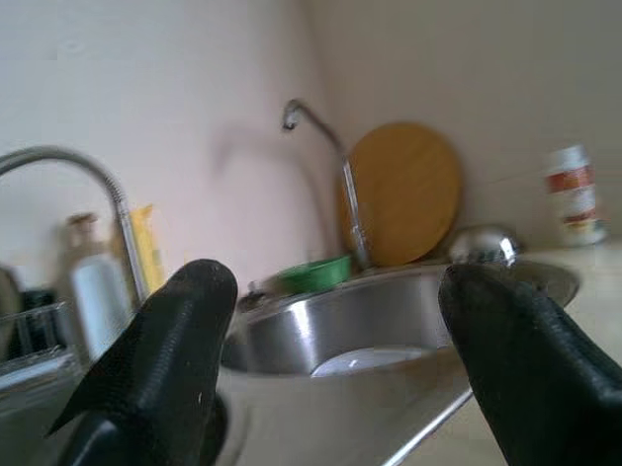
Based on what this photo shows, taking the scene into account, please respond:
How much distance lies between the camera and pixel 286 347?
0.62 metres

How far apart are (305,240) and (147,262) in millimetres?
344

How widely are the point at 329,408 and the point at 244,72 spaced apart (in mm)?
730

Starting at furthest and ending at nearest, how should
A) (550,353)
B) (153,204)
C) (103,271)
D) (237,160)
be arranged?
1. (237,160)
2. (153,204)
3. (103,271)
4. (550,353)

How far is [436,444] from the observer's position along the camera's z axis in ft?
0.57

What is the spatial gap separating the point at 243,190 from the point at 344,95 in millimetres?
332

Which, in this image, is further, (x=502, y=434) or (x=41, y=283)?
(x=41, y=283)

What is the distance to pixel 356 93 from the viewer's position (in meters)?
0.88

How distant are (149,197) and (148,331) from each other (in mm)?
602

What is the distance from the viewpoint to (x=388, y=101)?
0.83 meters

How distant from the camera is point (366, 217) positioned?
2.774ft

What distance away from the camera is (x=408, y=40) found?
31.18 inches

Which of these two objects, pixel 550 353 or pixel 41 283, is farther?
pixel 41 283

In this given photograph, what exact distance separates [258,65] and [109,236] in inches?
18.84

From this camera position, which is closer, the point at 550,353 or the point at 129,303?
the point at 550,353

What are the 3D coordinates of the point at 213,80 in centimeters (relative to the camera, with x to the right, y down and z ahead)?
(-18.9, -29.7, 78.1)

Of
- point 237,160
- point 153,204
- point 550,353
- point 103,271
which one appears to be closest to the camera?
point 550,353

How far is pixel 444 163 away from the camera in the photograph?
75.3 cm

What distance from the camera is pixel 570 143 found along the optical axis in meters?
0.58

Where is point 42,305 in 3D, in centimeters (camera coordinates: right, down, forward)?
(-32.6, 8.8, 48.8)

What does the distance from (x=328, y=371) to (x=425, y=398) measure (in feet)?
1.38

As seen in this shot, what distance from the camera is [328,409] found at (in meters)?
0.25

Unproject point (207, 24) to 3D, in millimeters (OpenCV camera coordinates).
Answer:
(-206, -416, 798)
